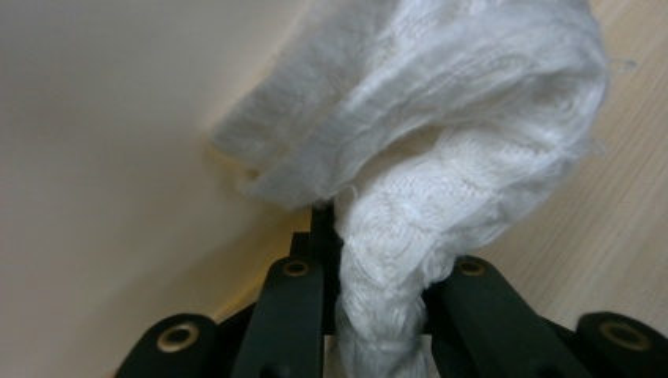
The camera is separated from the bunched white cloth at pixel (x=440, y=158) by 7 cm.
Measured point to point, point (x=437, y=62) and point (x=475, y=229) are 3 cm apart.
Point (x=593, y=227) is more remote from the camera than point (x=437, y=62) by 7 cm.
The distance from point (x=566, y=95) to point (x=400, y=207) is 4 cm.
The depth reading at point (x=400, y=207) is 7 cm.
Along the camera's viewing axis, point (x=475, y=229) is 7 cm out.
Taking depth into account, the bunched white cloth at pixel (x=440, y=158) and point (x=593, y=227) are 10 cm apart.
